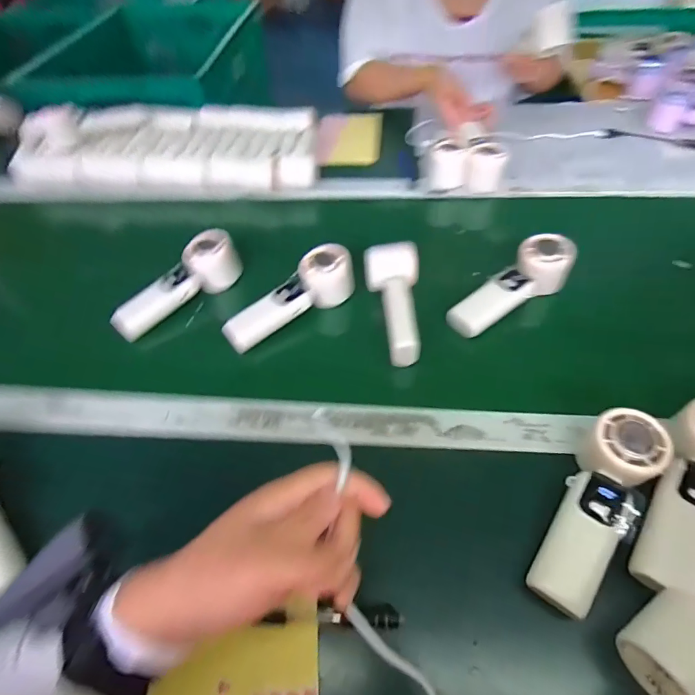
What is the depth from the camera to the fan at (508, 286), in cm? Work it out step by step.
Edges: (465, 337), (570, 239)
Actual size across the view ≈ 16.9 cm
Apparent size = √((570 − 465)² + (337 − 239)²) = 144 px
Focal length ≈ 410 px
Distance = focal length × actual size / apparent size = 410 × 16.9 / 144 = 48.1 cm
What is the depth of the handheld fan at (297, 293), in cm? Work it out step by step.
Edges: (234, 349), (351, 256)
Actual size across the view ≈ 18.0 cm
Apparent size = √((351 − 234)² + (349 − 256)²) = 149 px
Distance = focal length × actual size / apparent size = 410 × 18.0 / 149 = 49.5 cm
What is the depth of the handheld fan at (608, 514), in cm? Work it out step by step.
Edges: (647, 413), (547, 602)
Actual size across the view ≈ 17.4 cm
Apparent size = √((647 − 547)² + (602 − 413)²) = 214 px
Distance = focal length × actual size / apparent size = 410 × 17.4 / 214 = 33.3 cm
